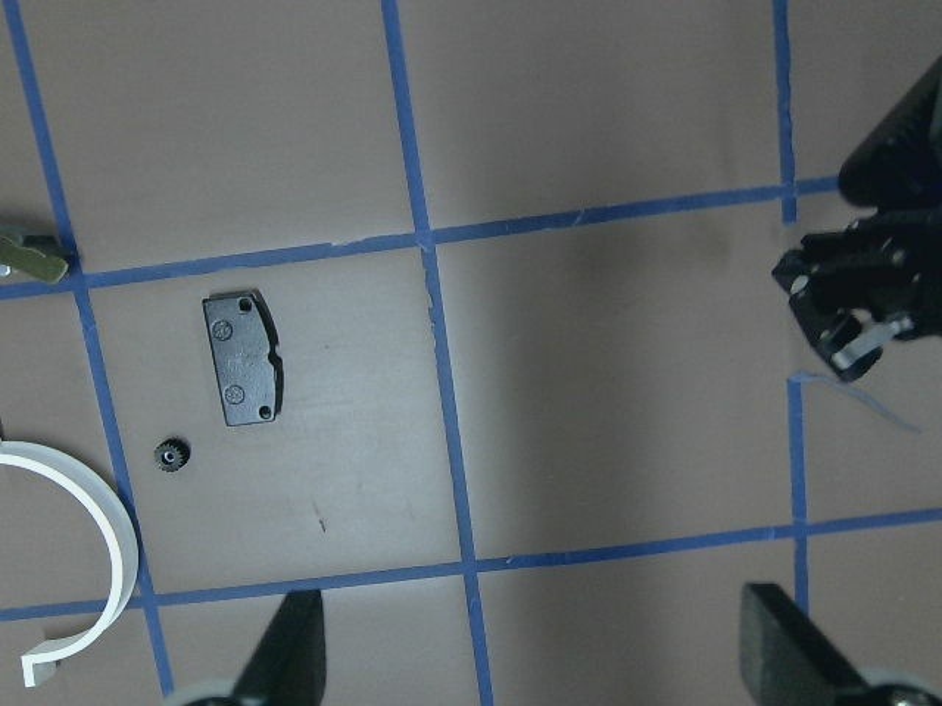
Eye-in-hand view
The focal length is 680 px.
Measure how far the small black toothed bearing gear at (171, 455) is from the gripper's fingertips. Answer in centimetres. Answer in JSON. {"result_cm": 39.3}
